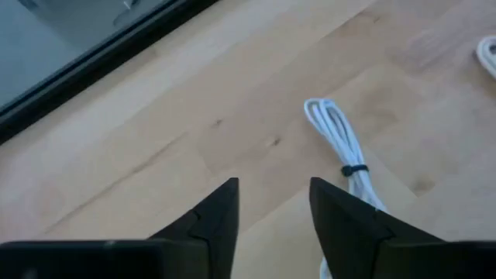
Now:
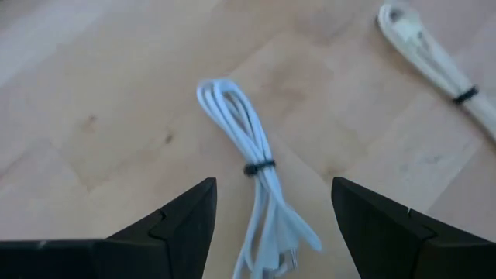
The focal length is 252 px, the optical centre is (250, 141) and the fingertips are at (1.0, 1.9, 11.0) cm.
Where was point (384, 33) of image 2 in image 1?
[483, 65]
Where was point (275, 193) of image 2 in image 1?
[368, 191]
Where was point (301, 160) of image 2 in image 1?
[391, 171]
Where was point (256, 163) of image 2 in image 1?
[352, 166]
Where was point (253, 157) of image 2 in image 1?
[349, 161]
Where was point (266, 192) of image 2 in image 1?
[359, 190]
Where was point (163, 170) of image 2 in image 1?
[270, 167]
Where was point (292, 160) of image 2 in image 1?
[382, 171]
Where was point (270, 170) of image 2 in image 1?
[364, 174]
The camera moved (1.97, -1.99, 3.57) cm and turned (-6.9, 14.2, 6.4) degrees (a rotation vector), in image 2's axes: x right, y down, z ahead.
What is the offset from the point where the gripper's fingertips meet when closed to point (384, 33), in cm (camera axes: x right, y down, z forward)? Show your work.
Match in image 1: (483, 65)
Lens distortion: small
With the camera's turn undone = (483, 65) rotated by (6.9, -14.2, -6.4) degrees = (385, 27)
Disparity in y = 27 − 33 = -6 px, too small to triangulate
Estimated depth ≈ 16.1 cm
Right of the camera ≈ 8.7 cm
Down from the camera ≈ -7.0 cm
From the fingertips = (right, down, depth) − fingertips = (8.7, -7.0, 16.1) − (1.0, 1.9, 11.0) = (7.7, -8.9, 5.1) cm
Between the fingers? no
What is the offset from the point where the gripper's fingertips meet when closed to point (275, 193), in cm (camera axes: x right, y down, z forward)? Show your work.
Match in image 1: (368, 191)
Lens distortion: small
With the camera's turn undone = (368, 191) rotated by (6.9, -14.2, -6.4) degrees = (300, 148)
Disparity in y = 148 − 193 = -45 px
Pixels from centre = 148 − 141 = 7 px
Depth = (focal length × move down − pixels from centre × move ahead) ÷ disparity = (252 × (-1.99) − 7 × 3.57) ÷ (-45) = (-501.48 − 24.99) ÷ (-45) = -526.47 ÷ (-45) = 11.7 cm
Right of the camera = (x − centre x) × depth ÷ focal length = (275 − 250) × 11.7 ÷ 252 = 1.2 cm
Down from the camera = (y − centre y) × depth ÷ focal length = (193 − 141) × 11.7 ÷ 252 = 2.4 cm
From the fingertips = (right, down, depth) − fingertips = (1.2, 2.4, 11.7) − (1.0, 1.9, 11.0) = (0.2, 0.5, 0.7) cm
Between the fingers? maybe
